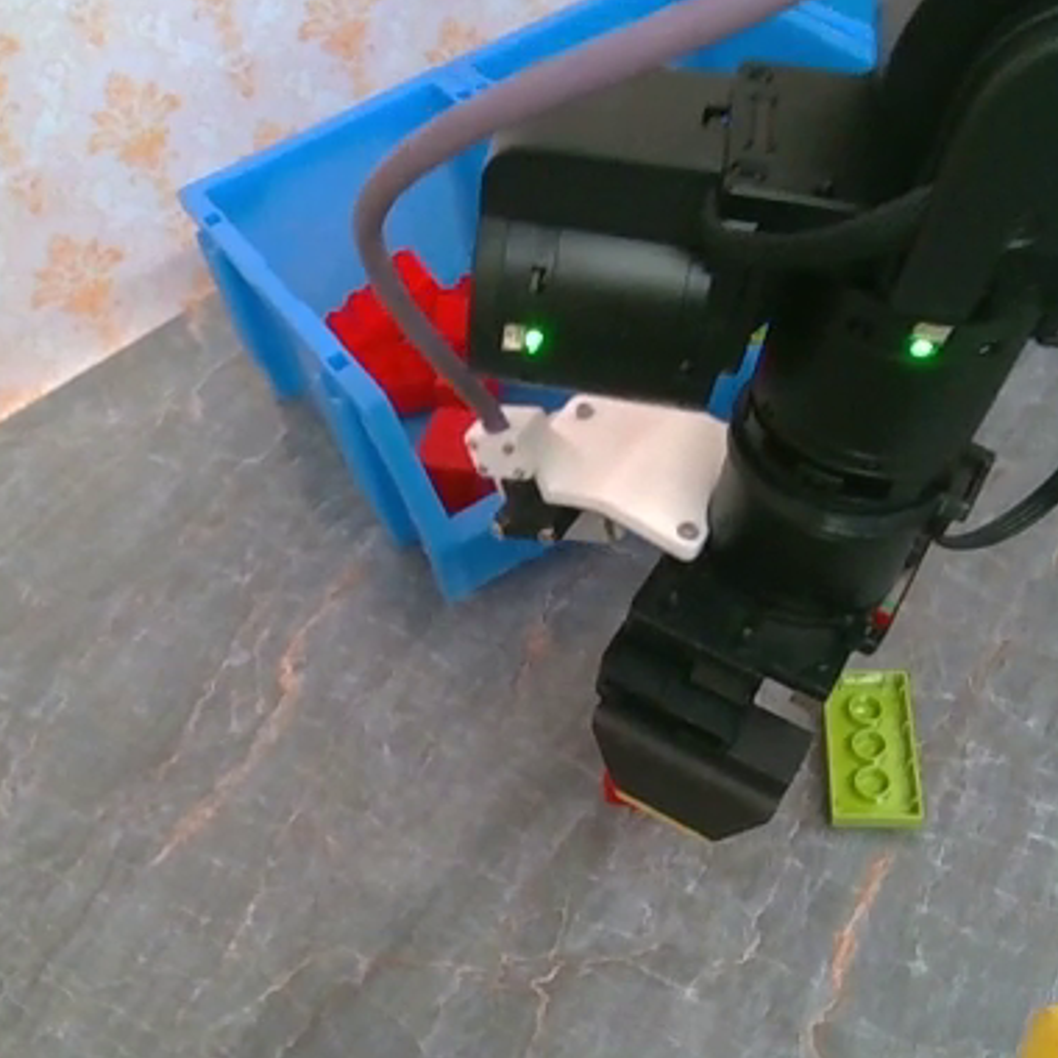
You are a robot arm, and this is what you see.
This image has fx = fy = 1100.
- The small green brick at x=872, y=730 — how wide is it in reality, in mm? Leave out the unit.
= 33
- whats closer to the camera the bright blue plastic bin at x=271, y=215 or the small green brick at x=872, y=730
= small green brick
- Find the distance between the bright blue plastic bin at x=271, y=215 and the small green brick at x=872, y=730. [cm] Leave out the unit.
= 38.3
